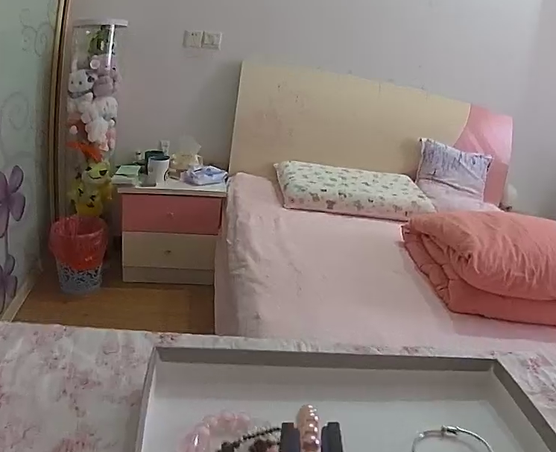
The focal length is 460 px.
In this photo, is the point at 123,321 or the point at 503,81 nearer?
the point at 123,321

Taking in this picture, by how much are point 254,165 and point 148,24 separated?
870mm

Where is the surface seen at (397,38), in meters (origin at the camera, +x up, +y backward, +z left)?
(0.975, -2.138, -0.574)

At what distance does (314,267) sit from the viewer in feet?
4.443

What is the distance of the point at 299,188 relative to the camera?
1.836 metres

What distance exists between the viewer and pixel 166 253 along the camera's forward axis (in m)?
1.977

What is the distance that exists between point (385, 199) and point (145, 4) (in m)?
1.434

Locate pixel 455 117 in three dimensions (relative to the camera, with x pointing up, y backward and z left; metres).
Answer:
(0.601, -2.235, -0.904)

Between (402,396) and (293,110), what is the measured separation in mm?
1895

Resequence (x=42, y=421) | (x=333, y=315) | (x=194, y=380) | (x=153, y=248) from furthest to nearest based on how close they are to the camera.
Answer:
(x=153, y=248) > (x=333, y=315) > (x=194, y=380) > (x=42, y=421)

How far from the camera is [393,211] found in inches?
73.09

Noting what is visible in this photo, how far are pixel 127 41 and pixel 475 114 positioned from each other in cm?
177.5

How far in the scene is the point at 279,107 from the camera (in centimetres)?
212.1

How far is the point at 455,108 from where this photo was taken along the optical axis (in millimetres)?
2226

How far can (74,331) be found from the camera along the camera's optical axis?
0.410 metres

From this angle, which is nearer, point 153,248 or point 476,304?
point 476,304

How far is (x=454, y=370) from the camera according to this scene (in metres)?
0.393

